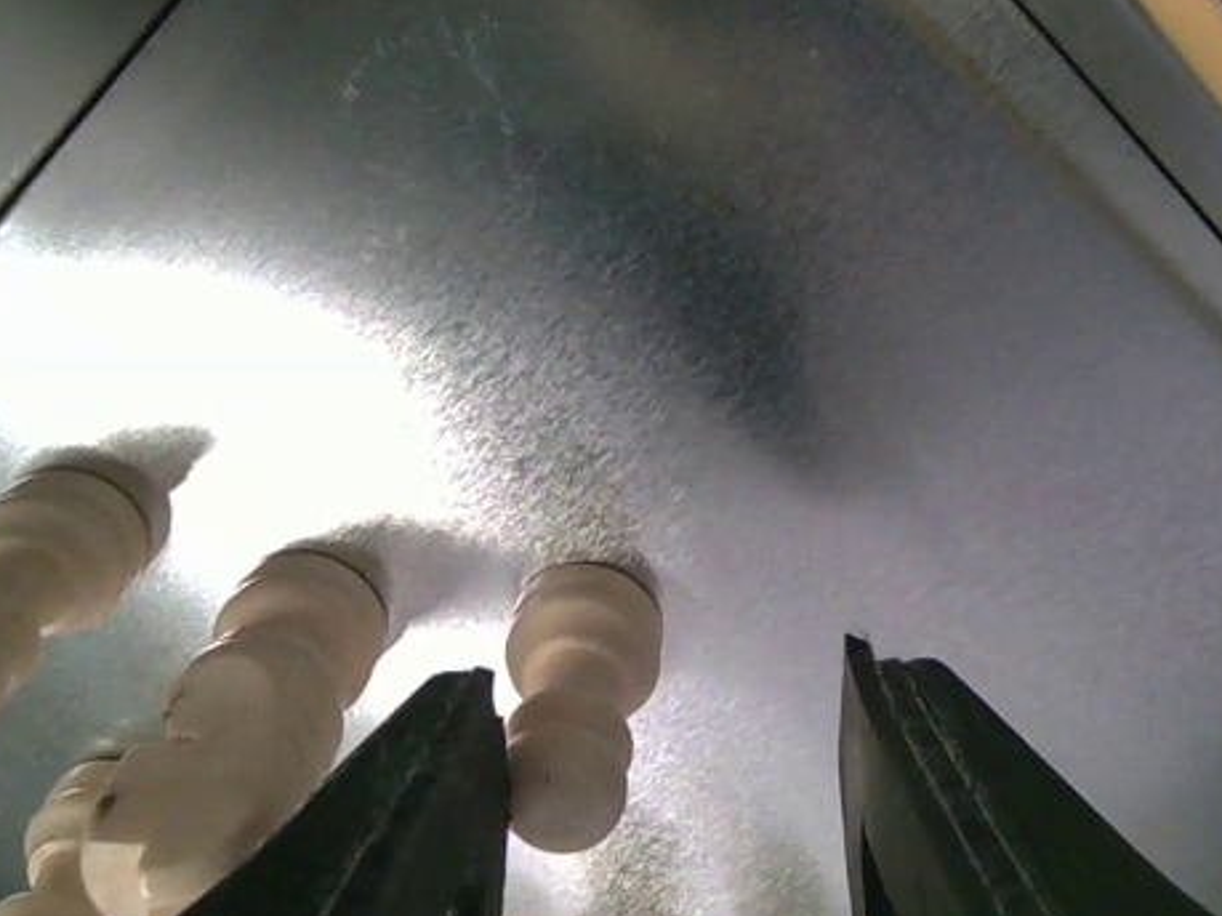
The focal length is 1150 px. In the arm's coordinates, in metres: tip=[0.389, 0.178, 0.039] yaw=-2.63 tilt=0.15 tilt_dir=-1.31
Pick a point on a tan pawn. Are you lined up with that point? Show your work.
Tan pawn: pixel (589, 619)
Going straight down, the gripper lands at: (692, 572)
Offset right in the image: about -0.010 m
Offset up in the image: about 0.000 m
Image right, in the arm's axes = (cos(yaw), sin(yaw)) = (cos(-2.63), sin(-2.63)) = (-0.872, -0.490)
Image up, in the arm's axes = (-sin(yaw), cos(yaw)) = (0.490, -0.872)
Move = offset right * image right + offset up * image up = -0.010 * (-0.872, -0.490) + 0.000 * (0.490, -0.872) = (0.009, 0.005) m
Goal = tip + move = (0.389, 0.178) + (0.009, 0.005) = (0.398, 0.183) m
Distance to move = sqrt(0.009^2 + 0.005^2) = 0.010 m
Lined up (within 0.02 m)? 0.010 < 0.02, so yes
